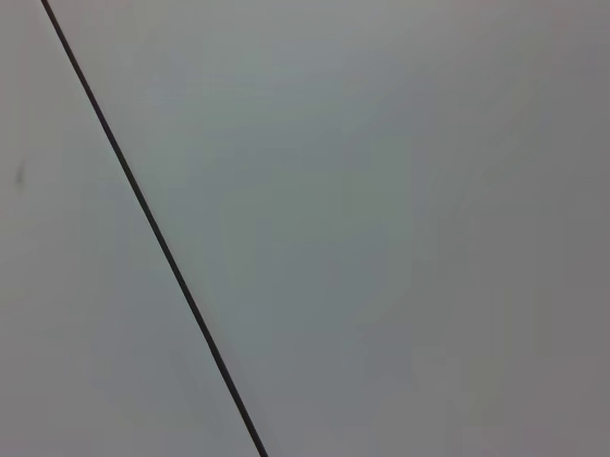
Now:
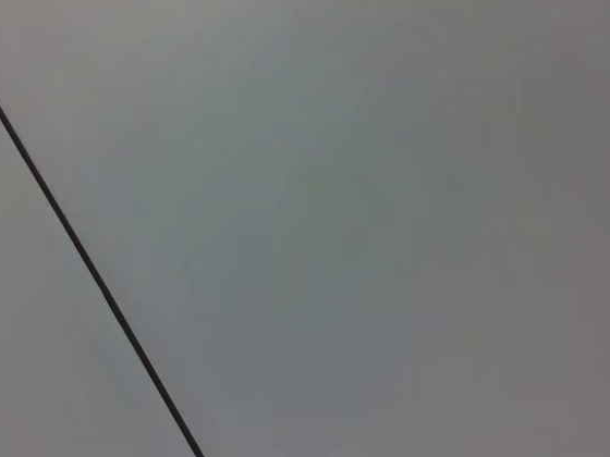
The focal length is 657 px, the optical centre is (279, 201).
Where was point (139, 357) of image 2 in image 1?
[243, 417]
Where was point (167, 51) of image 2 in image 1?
[284, 103]
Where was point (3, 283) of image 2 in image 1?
[115, 329]
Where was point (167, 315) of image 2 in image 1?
[272, 374]
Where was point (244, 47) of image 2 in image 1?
[362, 101]
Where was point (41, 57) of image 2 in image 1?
[163, 105]
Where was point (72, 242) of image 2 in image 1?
[182, 291]
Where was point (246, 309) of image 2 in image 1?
[355, 376]
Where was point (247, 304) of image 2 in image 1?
[356, 370]
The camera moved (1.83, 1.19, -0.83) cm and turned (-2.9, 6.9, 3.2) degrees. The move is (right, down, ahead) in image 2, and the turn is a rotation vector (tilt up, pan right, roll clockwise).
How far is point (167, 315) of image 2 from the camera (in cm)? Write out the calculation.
Match in image 1: (272, 374)
Lens distortion: small
Without the rotation = (272, 374) rotated by (2.9, -6.9, -3.2) degrees = (202, 342)
Disparity in x = 202 - 167 = 35 px
Pixels from centre = 202 - 279 = -77 px
Depth = (focal length · move right - pixels from centre · move ahead) / disparity = (657 · 1.83 - (-77) · (-0.83)) / 35 = (1202.31 - 63.91) / 35 = 1138.4 / 35 = 32.5 cm
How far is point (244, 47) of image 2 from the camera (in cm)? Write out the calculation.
Match in image 1: (362, 101)
Lens distortion: small
Without the rotation = (362, 101) rotated by (2.9, -6.9, -3.2) degrees = (276, 65)
Disparity in x = 276 - 244 = 32 px
Pixels from centre = 276 - 279 = -3 px
Depth = (focal length · move right - pixels from centre · move ahead) / disparity = (657 · 1.83 - (-3) · (-0.83)) / 32 = (1202.31 - 2.49) / 32 = 1199.82 / 32 = 37.5 cm
